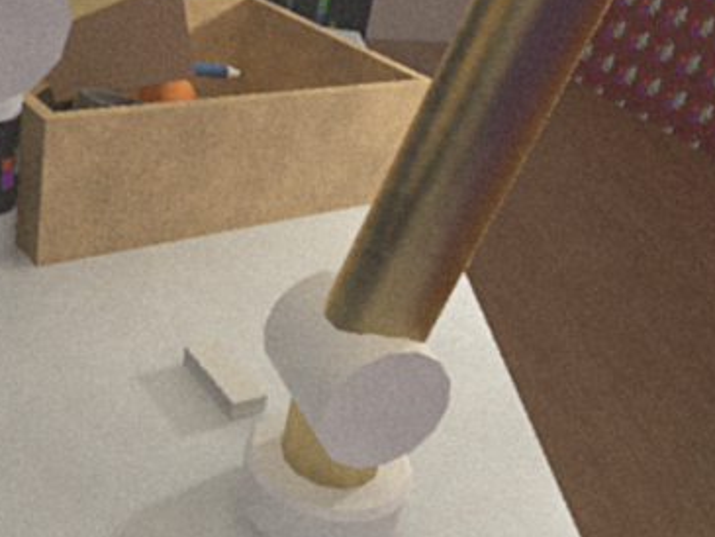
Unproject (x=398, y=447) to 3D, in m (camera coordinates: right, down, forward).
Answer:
(0.020, 0.091, 0.498)

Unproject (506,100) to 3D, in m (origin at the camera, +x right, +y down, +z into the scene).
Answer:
(0.064, -0.074, 0.432)

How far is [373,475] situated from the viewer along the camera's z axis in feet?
1.725

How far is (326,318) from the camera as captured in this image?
48.8 centimetres

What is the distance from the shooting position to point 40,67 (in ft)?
1.201

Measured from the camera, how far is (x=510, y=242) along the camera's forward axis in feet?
9.613

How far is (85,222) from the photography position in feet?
2.349

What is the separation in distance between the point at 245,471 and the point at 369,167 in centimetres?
44.2

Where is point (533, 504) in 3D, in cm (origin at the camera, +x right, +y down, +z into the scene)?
(10.4, 14.1, 59.6)

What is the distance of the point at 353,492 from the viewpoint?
20.25 inches

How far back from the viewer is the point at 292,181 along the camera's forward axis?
33.40 inches

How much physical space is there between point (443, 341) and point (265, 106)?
0.238m

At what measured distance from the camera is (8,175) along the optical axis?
67.3cm

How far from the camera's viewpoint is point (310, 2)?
4.843 ft
